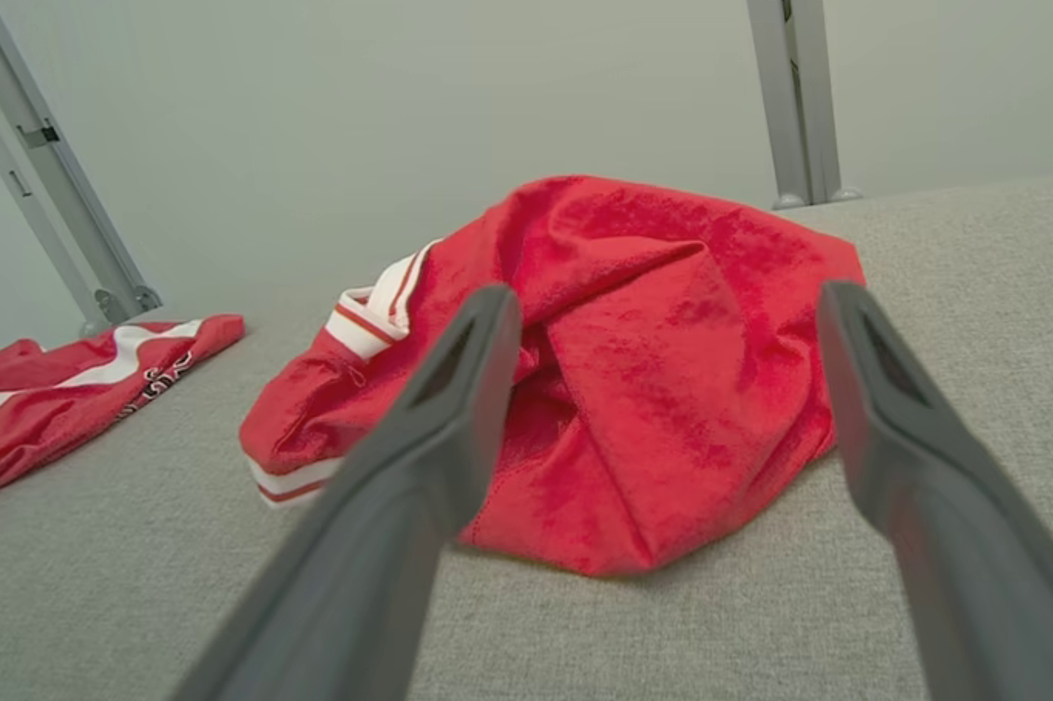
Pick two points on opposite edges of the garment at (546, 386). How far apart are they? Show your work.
Physical size ≈ 16.8 cm
Edges: (509, 553), (594, 179)
Size in pixels = √((594 - 509)² + (553 - 179)²) = 384 px
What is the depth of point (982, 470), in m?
0.078
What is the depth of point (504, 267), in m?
0.348
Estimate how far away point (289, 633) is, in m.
0.061
